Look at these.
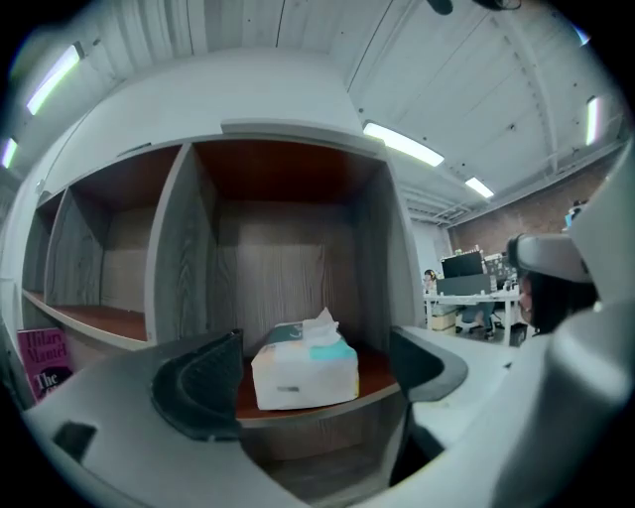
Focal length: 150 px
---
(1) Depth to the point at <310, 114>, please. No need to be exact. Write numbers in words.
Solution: Three hundred fifty-two millimetres
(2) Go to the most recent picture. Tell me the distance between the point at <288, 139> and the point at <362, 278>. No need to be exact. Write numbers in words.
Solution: Two hundred thirty-four millimetres
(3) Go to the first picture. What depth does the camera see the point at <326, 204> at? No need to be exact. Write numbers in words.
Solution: Two hundred ninety-eight millimetres
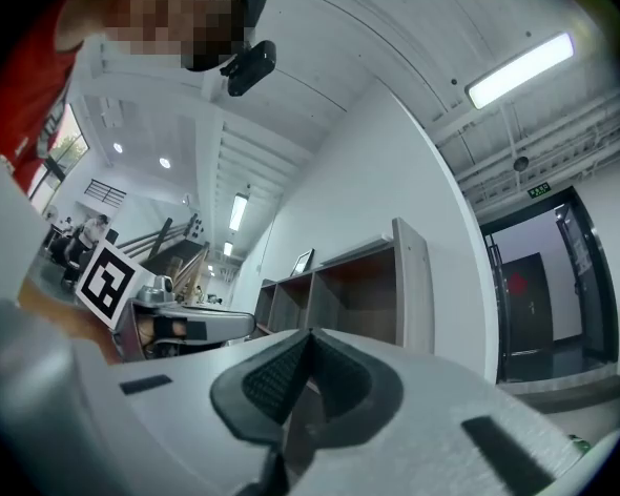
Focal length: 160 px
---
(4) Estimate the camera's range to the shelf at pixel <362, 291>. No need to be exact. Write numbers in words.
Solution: Four hundred forty-three millimetres
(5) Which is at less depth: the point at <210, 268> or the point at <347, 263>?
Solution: The point at <347, 263>
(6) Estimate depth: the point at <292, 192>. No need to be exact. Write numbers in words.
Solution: One thousand eight hundred eighty-seven millimetres
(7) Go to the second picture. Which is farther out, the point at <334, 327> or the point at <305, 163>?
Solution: The point at <305, 163>
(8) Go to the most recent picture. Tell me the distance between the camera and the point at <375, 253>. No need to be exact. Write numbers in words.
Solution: Two hundred eighty-one millimetres
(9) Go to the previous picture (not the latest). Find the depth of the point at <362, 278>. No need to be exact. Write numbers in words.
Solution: Two hundred fifty-four millimetres
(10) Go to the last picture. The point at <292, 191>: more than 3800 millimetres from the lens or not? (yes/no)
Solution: No
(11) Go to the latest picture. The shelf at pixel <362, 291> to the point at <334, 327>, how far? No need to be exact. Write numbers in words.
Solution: One hundred thirty millimetres
